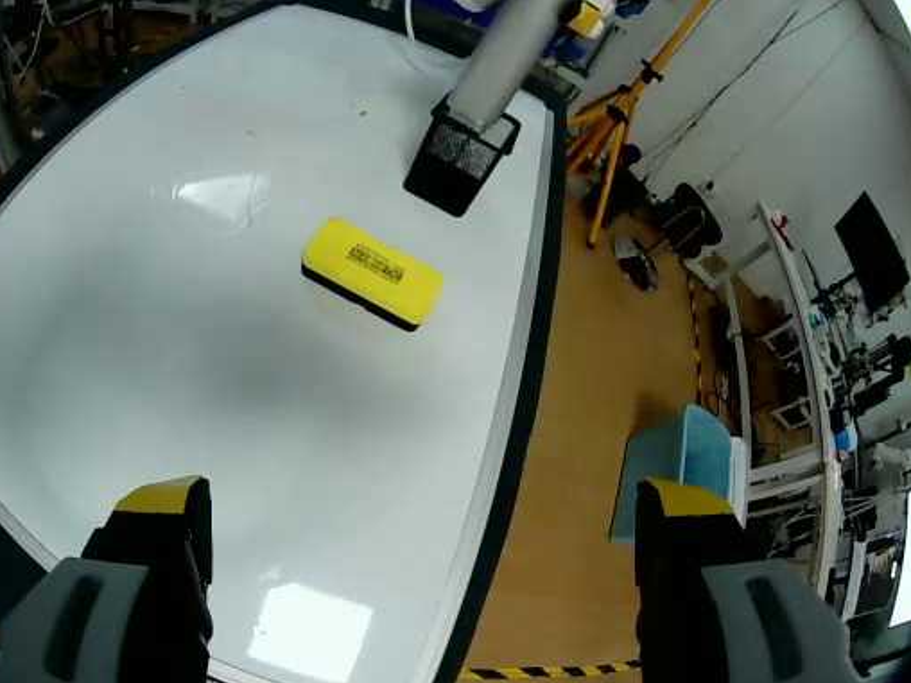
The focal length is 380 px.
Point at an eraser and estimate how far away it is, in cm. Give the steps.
Pixel: (370, 271)
Opposite edges: (310, 240), (434, 307)
Size in pixels = sqrt((434 - 310)^2 + (307 - 240)^2) = 141 px
Physical size: about 11.5 cm
Depth = focal length * physical size / size in pixels = 380 * 11.5 / 141 = 31.0 cm
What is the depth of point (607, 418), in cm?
133.0
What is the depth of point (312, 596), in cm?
19.5
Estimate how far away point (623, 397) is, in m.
1.404
